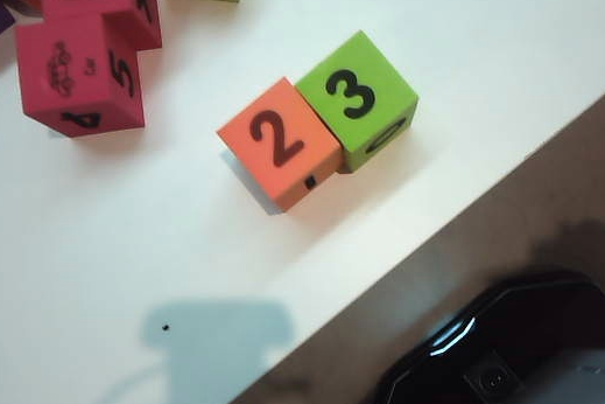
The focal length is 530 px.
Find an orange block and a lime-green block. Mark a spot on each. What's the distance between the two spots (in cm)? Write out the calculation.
Orange block: at (278, 137), depth ≈ 29.4 cm
Lime-green block: at (364, 101), depth ≈ 29.5 cm
Offset across the image ≈ 5.2 cm
Depth offset = 29.5 - 29.4 = 0.1 cm
Distance = sqrt(offset across the image^2 + depth offset^2) = sqrt(5.2^2 + 0.1^2) = 5.2 cm
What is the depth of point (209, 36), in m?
0.35
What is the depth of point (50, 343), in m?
0.34
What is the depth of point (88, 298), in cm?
33.9
